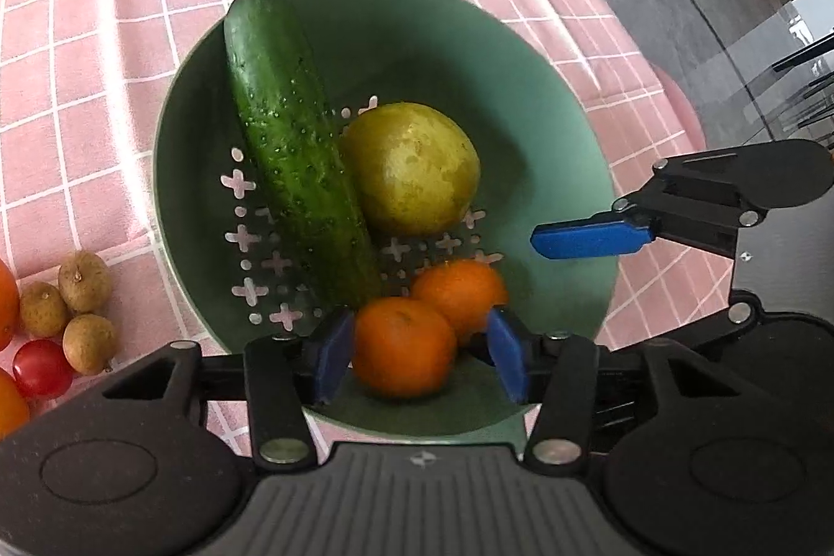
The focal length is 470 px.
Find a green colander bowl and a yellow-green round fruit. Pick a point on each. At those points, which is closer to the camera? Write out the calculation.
Green colander bowl: pixel (544, 88), depth ≈ 22.1 cm
Yellow-green round fruit: pixel (413, 169), depth ≈ 18.2 cm
Depths: 18.2 < 22.1
Closer: yellow-green round fruit
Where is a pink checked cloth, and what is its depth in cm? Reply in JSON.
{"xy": [79, 7], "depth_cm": 19.7}
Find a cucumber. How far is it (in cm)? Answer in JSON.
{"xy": [291, 158], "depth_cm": 15.1}
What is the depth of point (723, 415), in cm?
6.1
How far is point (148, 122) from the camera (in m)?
0.198
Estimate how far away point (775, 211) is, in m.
0.124
